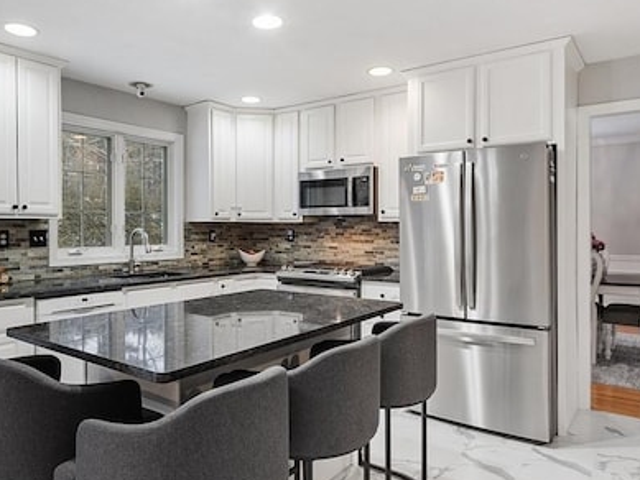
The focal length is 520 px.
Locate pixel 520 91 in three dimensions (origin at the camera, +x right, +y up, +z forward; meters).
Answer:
(1.23, 0.92, 3.34)

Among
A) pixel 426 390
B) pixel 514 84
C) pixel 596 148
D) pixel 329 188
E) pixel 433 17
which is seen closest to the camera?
pixel 426 390

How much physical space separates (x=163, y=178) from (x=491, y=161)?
284 centimetres

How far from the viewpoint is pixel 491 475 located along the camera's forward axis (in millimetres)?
2815

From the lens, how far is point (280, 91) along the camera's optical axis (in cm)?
429

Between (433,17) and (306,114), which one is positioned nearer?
(433,17)

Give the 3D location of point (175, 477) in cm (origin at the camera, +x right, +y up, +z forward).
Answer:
(-32, -53, 115)

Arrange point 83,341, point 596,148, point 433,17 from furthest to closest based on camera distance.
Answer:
point 596,148
point 433,17
point 83,341

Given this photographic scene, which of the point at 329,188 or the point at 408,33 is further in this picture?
the point at 329,188

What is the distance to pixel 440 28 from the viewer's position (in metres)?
3.00

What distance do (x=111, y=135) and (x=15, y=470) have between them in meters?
3.23

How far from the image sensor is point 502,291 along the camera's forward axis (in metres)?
3.28

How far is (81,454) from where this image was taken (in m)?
1.21

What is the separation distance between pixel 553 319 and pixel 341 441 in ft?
6.75

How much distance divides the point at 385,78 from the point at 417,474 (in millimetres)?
2701

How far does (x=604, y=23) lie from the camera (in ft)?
9.83

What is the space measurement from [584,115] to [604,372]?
2.39 meters

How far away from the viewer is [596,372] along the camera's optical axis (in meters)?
4.86

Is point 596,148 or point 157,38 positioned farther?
point 596,148

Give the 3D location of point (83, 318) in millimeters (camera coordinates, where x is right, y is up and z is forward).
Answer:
(-985, -324, 2095)

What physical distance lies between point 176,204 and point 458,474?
3.11 meters

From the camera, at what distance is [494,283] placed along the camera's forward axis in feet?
10.8

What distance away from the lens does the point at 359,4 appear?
8.63ft
